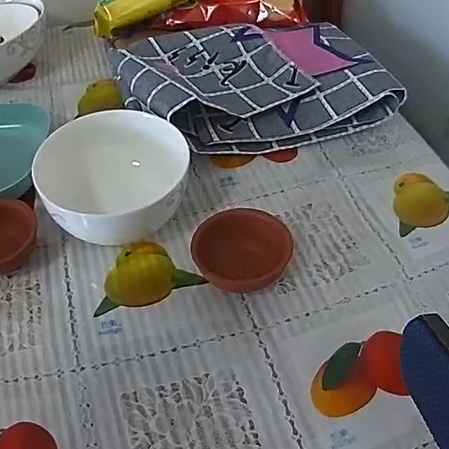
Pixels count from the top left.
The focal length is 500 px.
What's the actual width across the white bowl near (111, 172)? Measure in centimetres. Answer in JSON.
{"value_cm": 11.9}
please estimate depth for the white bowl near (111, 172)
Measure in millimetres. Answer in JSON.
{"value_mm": 424}
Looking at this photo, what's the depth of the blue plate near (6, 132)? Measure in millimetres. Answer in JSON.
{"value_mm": 501}
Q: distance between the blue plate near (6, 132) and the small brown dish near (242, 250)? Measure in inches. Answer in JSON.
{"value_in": 11.2}
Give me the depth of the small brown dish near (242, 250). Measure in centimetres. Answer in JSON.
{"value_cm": 36.5}
